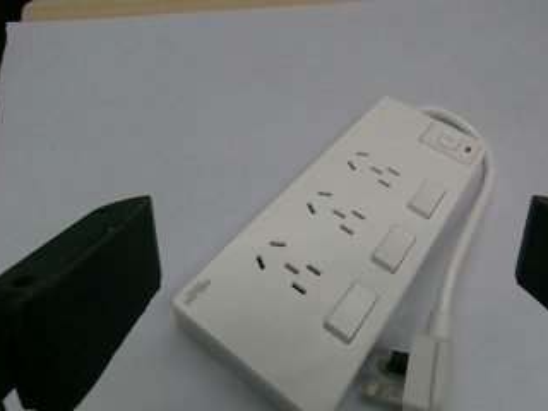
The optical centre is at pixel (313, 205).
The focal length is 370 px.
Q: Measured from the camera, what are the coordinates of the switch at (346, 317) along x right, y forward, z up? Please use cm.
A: (1.5, 17.1, -5.2)
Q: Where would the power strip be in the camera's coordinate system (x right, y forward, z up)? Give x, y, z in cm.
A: (-1.3, 17.4, -4.7)
